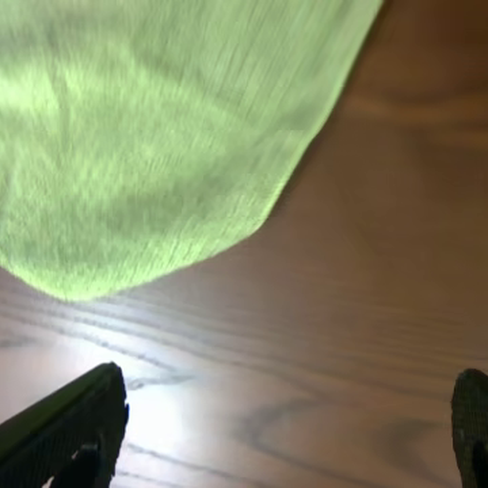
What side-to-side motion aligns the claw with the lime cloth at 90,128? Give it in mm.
Left: 121 mm.
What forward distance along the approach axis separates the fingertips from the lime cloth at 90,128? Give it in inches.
7.8 in.
